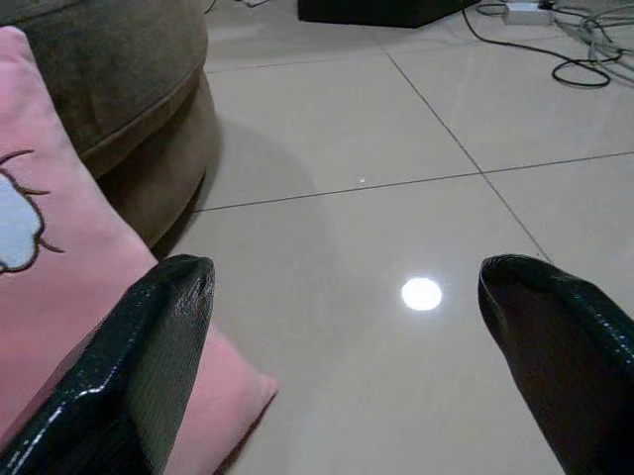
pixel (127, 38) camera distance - 0.412 metres
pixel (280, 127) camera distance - 0.837 metres
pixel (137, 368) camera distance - 0.061 metres
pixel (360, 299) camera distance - 0.528 metres
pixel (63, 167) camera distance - 0.285 metres
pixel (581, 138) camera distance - 0.786 metres
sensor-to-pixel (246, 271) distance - 0.568 metres
